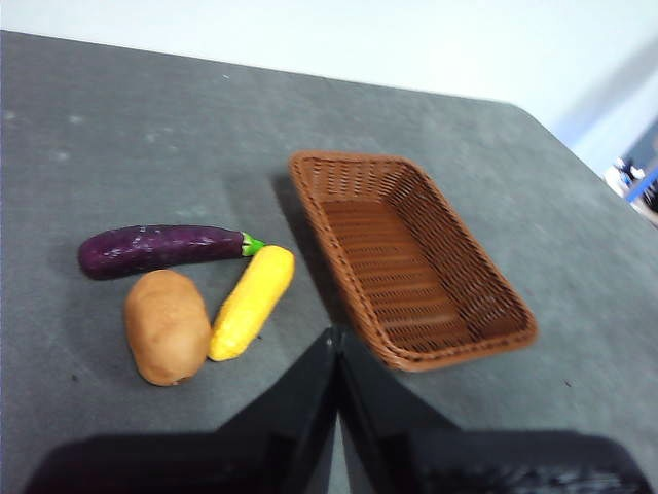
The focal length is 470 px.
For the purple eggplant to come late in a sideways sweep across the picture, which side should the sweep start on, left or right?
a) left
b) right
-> b
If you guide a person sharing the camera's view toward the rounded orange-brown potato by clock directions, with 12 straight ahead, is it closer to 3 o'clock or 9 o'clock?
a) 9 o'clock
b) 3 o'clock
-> a
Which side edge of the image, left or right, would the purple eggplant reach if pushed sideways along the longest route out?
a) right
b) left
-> a
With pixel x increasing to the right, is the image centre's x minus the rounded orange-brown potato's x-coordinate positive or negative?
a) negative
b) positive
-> b
